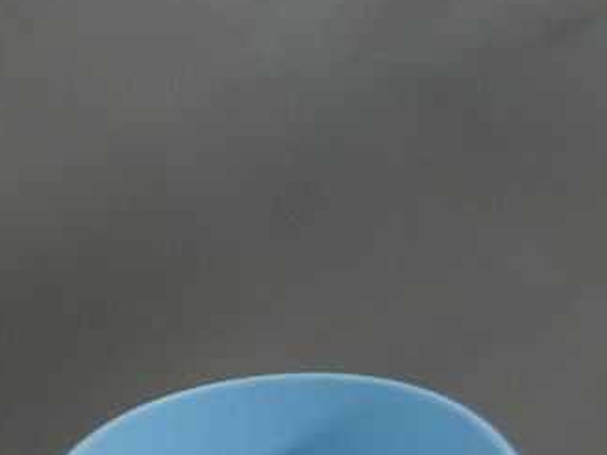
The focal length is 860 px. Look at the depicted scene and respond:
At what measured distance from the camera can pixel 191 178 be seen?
1.319ft

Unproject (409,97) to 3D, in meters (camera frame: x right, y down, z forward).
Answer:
(0.052, -0.065, 0.431)

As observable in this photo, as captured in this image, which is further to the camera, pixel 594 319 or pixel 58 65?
pixel 58 65

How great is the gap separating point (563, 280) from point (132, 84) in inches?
8.88

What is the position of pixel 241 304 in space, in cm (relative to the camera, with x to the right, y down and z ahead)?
(-2.7, 3.3, 37.2)

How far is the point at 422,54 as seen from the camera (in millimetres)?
445

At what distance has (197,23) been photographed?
17.81 inches

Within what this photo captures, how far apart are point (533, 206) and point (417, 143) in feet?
0.198

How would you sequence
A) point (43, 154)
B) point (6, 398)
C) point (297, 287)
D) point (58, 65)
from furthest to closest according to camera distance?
point (58, 65) > point (43, 154) > point (297, 287) > point (6, 398)

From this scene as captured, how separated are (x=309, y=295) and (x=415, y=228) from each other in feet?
0.193

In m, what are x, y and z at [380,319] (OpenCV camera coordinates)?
(0.032, 0.039, 0.373)

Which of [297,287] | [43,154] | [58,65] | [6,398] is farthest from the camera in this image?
[58,65]

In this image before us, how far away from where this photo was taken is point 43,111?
16.54 inches

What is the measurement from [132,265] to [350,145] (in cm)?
11.9

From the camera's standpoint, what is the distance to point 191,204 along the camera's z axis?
39.5cm

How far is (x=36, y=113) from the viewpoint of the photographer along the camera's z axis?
1.376 feet

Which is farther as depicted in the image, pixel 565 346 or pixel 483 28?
pixel 483 28

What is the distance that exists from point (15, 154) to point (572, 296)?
0.264 meters

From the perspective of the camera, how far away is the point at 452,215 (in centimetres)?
40.0

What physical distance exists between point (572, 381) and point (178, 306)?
0.550 feet

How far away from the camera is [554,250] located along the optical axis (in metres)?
0.396

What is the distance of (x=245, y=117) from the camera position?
42.1cm
